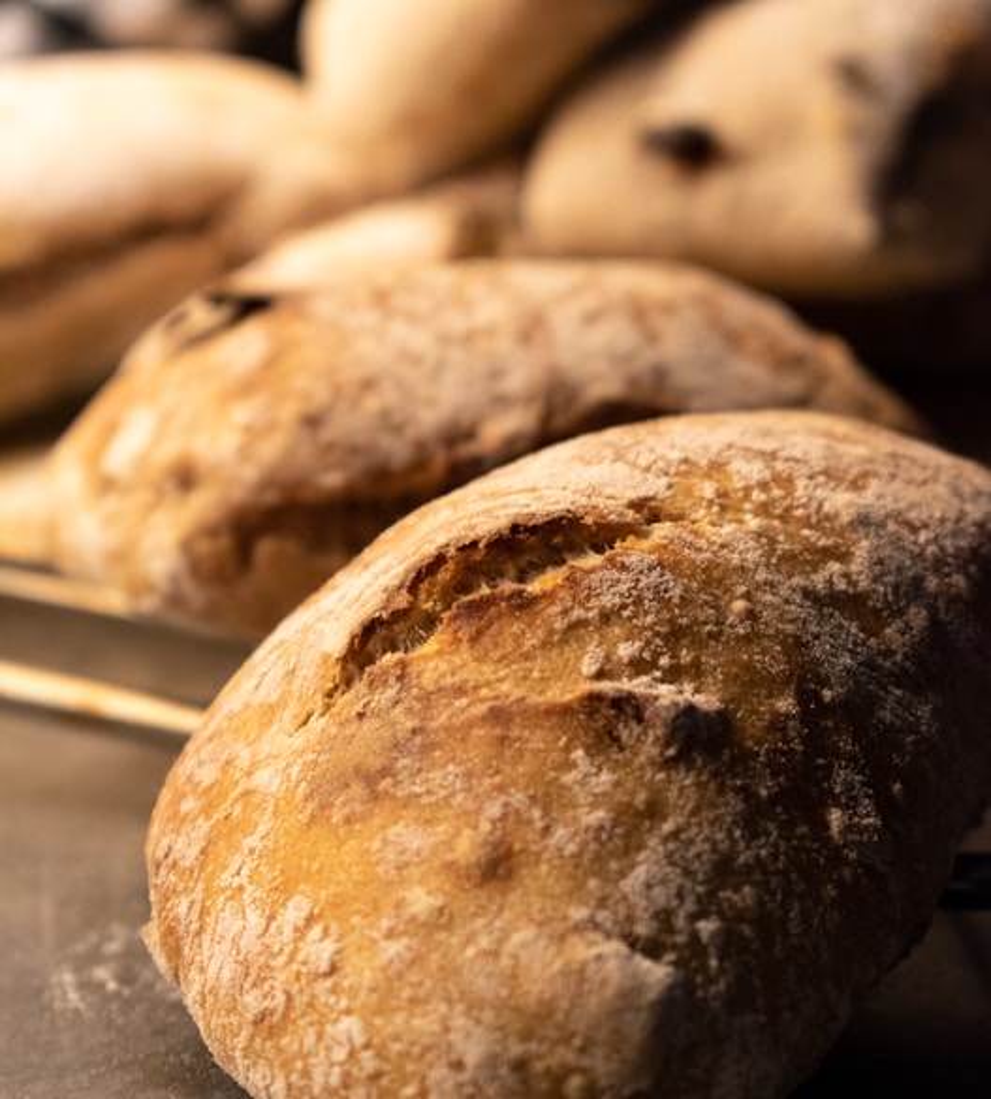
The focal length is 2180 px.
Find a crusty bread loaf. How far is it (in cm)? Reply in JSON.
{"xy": [390, 411], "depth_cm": 56.2}
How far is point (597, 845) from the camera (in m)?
0.399
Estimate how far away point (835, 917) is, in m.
0.406
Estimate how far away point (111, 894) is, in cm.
52.9
